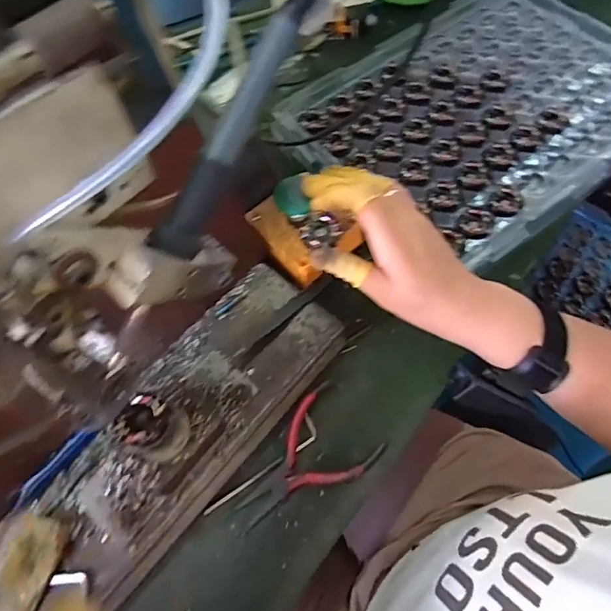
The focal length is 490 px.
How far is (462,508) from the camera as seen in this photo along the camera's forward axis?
20.05 inches

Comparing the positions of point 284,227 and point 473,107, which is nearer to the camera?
point 284,227

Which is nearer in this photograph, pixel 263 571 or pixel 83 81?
pixel 83 81

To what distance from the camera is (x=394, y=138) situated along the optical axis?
0.488m

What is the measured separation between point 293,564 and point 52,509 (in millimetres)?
171

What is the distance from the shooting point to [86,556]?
1.125 feet

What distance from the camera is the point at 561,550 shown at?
0.272m

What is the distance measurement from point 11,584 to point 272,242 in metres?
0.288

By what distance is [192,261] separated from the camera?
22.1cm

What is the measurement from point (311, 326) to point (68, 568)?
226mm

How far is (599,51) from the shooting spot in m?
0.526

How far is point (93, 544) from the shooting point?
1.127ft

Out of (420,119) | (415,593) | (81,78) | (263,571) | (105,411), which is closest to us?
(81,78)

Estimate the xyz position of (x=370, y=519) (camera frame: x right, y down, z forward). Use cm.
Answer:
(7.6, 24.1, 59.6)

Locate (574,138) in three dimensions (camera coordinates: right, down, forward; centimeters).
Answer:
(27.9, -17.5, 48.5)

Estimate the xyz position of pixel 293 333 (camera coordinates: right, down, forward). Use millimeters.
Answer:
(-9, 19, 394)

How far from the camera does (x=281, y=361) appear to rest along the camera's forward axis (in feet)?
1.265

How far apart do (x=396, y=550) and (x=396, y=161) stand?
39.2 cm

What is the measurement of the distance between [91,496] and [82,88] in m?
0.284

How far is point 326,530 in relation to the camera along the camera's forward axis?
383 mm

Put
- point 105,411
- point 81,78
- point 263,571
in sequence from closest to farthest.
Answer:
point 81,78
point 105,411
point 263,571

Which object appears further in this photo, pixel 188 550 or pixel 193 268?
pixel 188 550

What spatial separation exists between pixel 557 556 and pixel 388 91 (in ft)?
1.453
